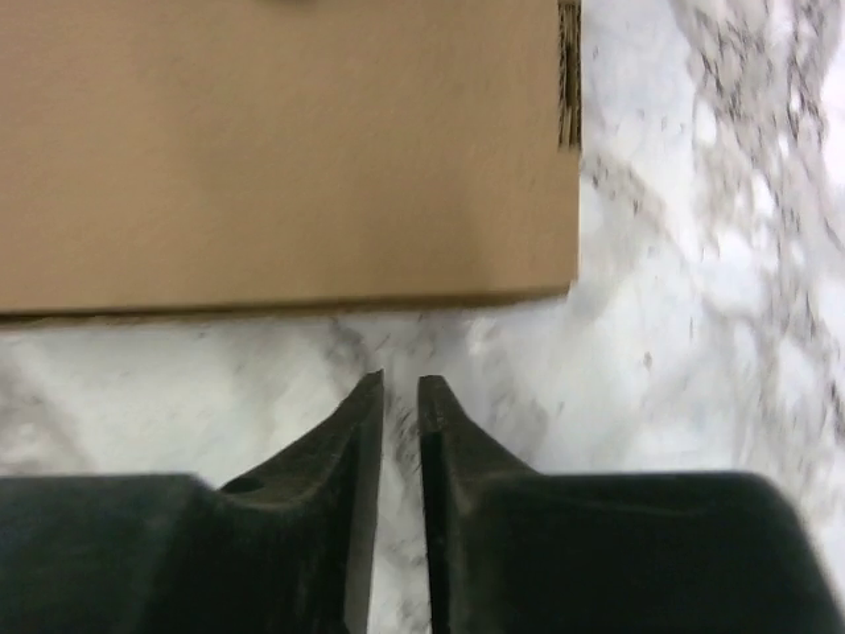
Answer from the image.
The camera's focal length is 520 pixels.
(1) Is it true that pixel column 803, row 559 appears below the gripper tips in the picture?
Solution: yes
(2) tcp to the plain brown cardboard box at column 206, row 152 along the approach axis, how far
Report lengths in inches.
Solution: approximately 0.7 in
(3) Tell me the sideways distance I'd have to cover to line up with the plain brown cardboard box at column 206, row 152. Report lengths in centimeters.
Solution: left: 4.0 cm
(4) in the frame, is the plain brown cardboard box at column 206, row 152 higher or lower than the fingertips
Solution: higher
